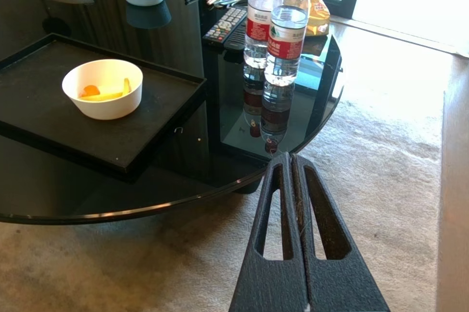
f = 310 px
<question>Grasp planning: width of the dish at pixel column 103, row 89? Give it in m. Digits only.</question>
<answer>0.119</answer>
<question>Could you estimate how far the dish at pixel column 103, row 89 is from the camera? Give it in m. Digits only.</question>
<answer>0.539</answer>
